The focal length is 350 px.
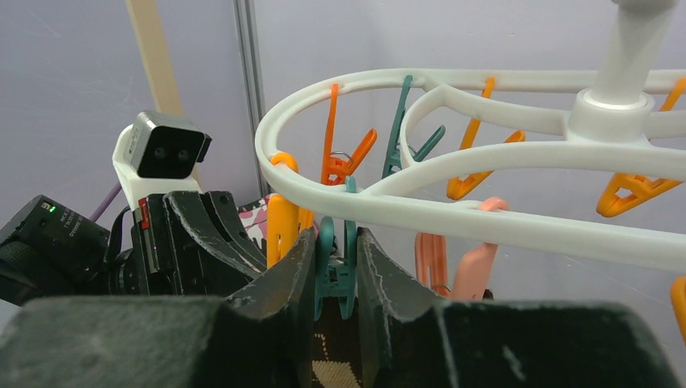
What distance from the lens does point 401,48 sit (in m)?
0.488

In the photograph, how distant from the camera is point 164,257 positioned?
0.218 m

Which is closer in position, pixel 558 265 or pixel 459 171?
pixel 459 171

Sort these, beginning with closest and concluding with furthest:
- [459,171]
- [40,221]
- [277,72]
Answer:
[459,171]
[40,221]
[277,72]

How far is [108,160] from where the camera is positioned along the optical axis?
66.1 centimetres

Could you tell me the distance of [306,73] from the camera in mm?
659

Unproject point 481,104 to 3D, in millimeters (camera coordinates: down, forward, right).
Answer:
(-44, 170, 69)

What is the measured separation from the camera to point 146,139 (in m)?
0.229

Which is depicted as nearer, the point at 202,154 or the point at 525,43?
the point at 202,154

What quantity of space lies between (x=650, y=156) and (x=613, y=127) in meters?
0.017

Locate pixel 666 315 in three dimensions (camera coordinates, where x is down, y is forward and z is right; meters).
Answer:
(0.125, 0.360, 0.337)

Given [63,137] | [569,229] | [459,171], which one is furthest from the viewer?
[63,137]

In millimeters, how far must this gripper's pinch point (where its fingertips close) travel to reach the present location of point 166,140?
158

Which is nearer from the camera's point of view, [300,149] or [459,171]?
[459,171]

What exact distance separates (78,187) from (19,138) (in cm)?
11.7

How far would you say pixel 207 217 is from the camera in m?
0.233

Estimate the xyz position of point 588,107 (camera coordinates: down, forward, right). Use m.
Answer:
(-0.032, 0.127, 0.091)

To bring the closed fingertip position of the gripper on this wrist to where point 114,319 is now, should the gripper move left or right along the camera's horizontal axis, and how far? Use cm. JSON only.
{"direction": "left", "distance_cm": 2.0}

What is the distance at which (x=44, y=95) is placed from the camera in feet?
1.843

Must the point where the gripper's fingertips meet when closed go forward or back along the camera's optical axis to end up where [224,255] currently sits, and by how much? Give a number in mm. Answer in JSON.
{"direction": "forward", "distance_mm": 66}

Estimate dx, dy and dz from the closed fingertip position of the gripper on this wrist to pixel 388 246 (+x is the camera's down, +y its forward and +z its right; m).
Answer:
(0.080, 0.505, 0.090)

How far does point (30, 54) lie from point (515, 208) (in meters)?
0.744

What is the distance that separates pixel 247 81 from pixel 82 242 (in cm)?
60.4

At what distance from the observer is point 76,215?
0.828 feet

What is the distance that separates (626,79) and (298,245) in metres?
0.126

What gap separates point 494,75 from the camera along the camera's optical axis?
19.2 cm

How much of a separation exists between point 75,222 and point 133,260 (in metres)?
0.052
